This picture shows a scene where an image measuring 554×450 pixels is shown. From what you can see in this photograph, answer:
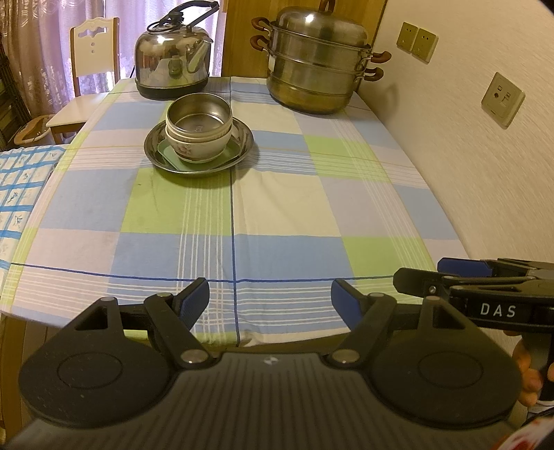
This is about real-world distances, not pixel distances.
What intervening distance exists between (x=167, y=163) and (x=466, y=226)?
619 mm

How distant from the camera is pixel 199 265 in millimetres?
337

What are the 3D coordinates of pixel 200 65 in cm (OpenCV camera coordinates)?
(-18.3, -40.3, 57.1)

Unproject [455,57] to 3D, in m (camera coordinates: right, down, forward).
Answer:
(0.426, -0.375, 0.389)

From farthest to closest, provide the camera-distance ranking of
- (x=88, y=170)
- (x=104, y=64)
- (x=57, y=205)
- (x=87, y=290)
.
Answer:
1. (x=104, y=64)
2. (x=88, y=170)
3. (x=57, y=205)
4. (x=87, y=290)

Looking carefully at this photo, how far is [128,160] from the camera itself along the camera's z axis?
0.444 meters

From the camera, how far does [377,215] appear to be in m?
0.449

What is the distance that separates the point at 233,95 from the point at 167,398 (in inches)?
29.51

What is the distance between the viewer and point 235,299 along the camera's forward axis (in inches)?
12.39

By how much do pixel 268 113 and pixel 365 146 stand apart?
26.0 cm

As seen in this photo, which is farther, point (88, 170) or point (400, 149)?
point (400, 149)

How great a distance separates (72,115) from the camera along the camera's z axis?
1111mm

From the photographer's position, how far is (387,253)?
39.5 centimetres

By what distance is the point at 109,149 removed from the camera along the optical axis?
458mm

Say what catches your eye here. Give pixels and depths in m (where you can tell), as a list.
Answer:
- stacked steel steamer pot (315,66): 0.541 m
- white flowered bowl (199,147): 0.404 m
- steel kettle (173,62): 0.542 m
- small green plate (170,156)
- steel bowl (199,116): 0.449 m
- wall (485,156): 0.370 m

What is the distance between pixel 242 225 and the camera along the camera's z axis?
0.391 meters

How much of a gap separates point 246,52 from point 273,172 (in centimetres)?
51.5

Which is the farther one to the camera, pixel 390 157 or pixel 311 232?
pixel 390 157
